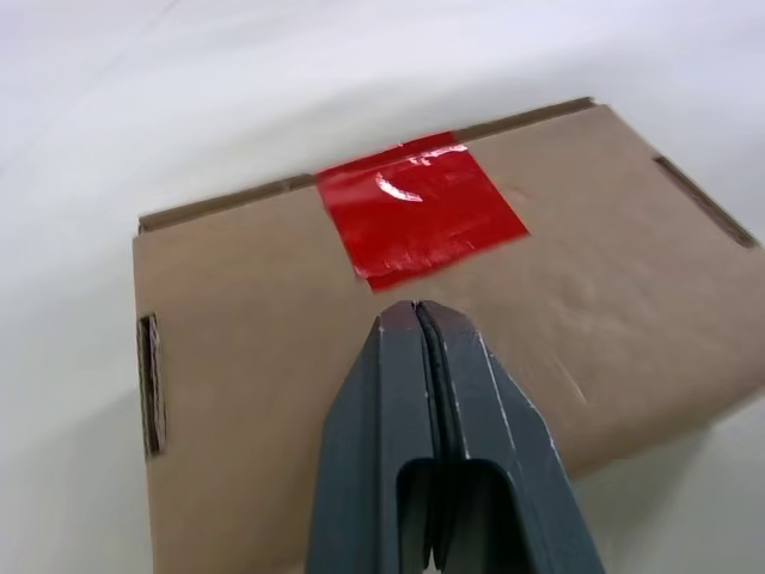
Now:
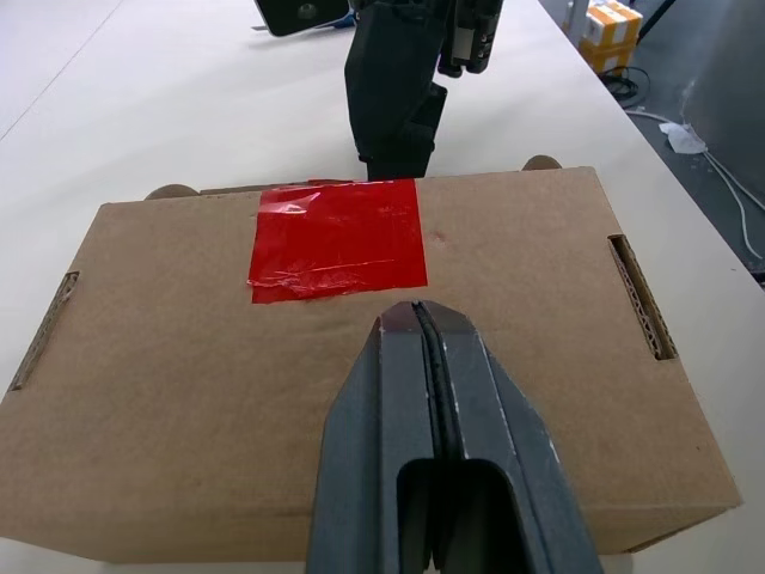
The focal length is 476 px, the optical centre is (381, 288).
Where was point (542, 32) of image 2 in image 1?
out of view
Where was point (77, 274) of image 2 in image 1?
moved
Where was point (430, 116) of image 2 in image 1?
moved
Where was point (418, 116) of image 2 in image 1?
moved
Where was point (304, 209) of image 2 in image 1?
moved
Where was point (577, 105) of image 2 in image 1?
out of view
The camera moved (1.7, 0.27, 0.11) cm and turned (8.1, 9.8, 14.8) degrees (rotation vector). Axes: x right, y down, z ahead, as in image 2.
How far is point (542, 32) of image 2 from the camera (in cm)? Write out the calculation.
Match in image 1: out of view, so can't triangulate
Depth by eye ≈ 36.9 cm
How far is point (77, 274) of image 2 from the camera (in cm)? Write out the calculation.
Match in image 1: it moved, so can't triangulate
Depth by eye ≈ 12.4 cm
